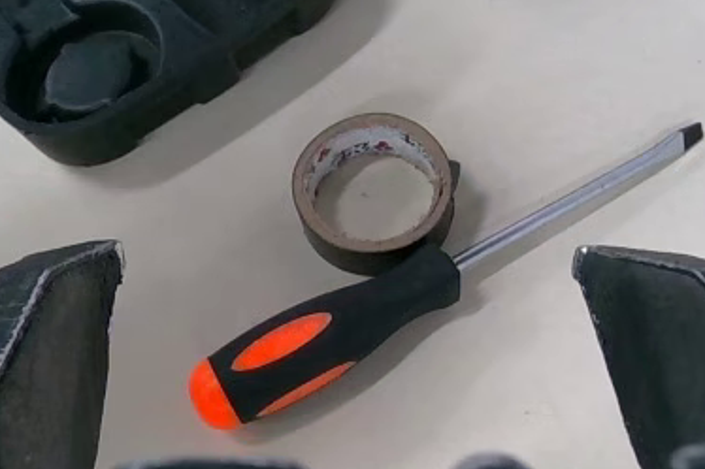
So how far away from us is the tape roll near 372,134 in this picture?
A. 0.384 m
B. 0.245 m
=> B.
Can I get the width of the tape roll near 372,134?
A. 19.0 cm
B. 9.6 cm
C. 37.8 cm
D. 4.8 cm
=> D.
